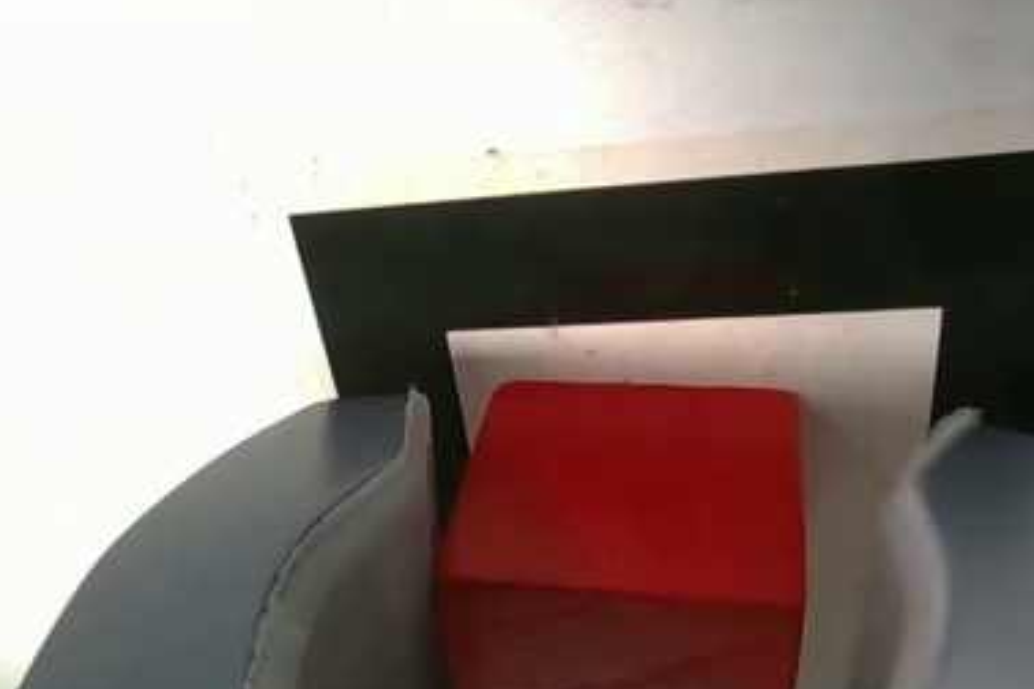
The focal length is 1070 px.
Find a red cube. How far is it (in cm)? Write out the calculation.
Location: (625, 537)
Opposite edges: (438, 597), (801, 606)
Size in pixels = √((801 − 438)² + (606 − 597)²) = 363 px
Physical size ≈ 3.9 cm
Depth = focal length × physical size ÷ size in pixels = 1070 × 3.9 ÷ 363 = 11.5 cm
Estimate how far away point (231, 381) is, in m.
0.159
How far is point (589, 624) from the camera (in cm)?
11.7
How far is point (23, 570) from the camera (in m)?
0.199
